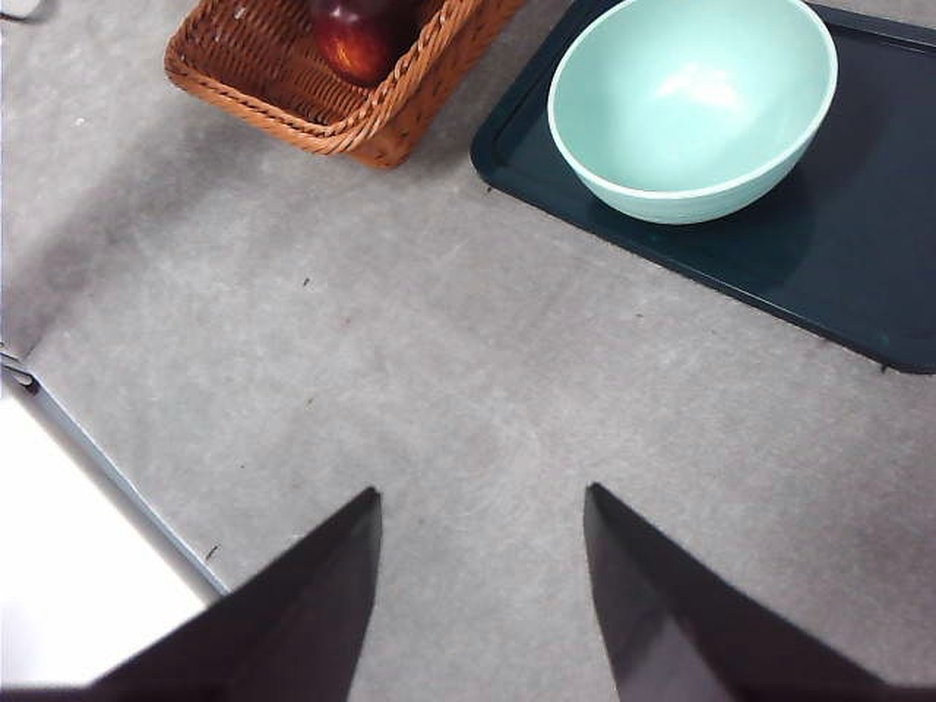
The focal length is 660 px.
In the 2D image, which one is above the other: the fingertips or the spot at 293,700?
The fingertips
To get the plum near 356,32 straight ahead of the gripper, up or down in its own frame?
Up
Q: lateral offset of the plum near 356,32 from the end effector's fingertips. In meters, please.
Left 0.070 m
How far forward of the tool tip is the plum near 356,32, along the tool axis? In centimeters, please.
31.2 cm
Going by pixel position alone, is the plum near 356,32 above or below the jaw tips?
Above
